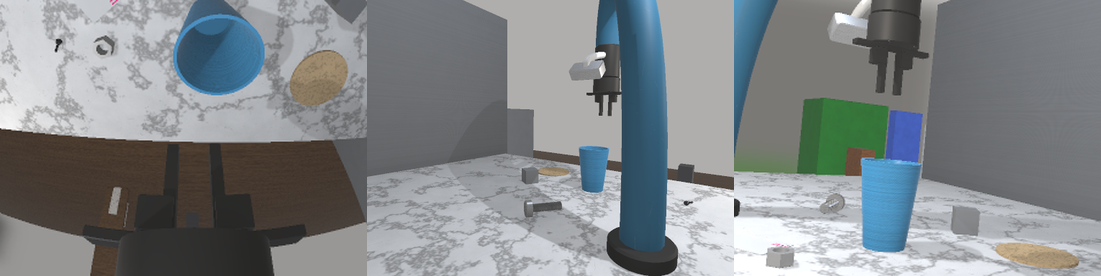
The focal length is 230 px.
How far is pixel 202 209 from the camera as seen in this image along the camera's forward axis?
265.7cm

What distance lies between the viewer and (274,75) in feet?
0.983

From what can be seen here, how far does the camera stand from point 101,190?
7.847 ft

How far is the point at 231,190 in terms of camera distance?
7.462ft

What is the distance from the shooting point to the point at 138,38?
10.44 inches

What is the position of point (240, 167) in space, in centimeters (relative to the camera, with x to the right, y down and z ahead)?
(50.0, 27.1, 196.4)

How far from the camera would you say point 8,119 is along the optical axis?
39.3cm

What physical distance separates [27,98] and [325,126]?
0.562m

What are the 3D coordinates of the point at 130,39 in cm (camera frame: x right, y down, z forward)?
(-6.8, -12.3, 26.6)

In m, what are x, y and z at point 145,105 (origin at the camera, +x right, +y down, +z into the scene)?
(-0.059, -0.050, 0.351)

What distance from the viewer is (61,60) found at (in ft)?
0.949

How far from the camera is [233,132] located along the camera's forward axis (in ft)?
1.287

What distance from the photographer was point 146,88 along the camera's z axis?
326 mm
